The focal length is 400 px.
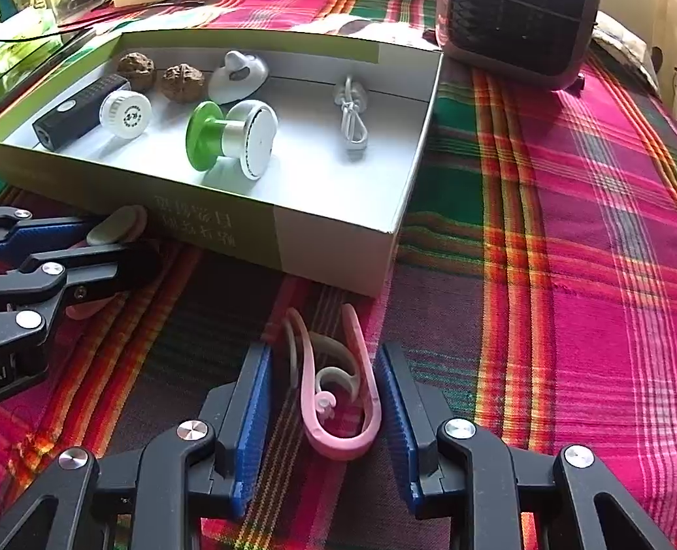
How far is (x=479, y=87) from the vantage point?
247 millimetres

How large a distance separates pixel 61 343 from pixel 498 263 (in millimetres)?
179

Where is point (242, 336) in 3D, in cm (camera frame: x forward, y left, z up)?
(13.6, 3.3, -2.1)

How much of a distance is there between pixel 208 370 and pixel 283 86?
18.3 cm

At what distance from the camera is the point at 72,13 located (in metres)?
0.439

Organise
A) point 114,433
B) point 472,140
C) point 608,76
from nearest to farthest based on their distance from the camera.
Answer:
1. point 114,433
2. point 472,140
3. point 608,76

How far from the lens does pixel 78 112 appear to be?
0.189 m

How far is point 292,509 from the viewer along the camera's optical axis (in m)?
0.102

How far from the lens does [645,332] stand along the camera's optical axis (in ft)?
0.448

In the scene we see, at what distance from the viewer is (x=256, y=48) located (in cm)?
22.5

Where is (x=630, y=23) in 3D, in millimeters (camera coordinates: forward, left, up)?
(391, -445, 363)

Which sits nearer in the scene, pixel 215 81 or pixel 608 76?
pixel 215 81

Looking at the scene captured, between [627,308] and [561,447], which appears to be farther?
[627,308]

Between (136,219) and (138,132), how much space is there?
0.094 metres

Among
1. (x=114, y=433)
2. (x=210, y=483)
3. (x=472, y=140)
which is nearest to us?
(x=210, y=483)

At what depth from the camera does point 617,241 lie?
0.546ft

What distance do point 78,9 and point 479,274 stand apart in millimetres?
707

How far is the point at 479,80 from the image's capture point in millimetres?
253

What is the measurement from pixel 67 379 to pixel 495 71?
31.8cm

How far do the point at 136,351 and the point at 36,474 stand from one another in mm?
62

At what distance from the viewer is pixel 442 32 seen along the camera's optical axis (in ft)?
0.833

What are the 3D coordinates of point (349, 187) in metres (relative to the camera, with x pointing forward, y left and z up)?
(0.178, -0.005, 0.039)

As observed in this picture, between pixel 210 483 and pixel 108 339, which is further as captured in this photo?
pixel 108 339
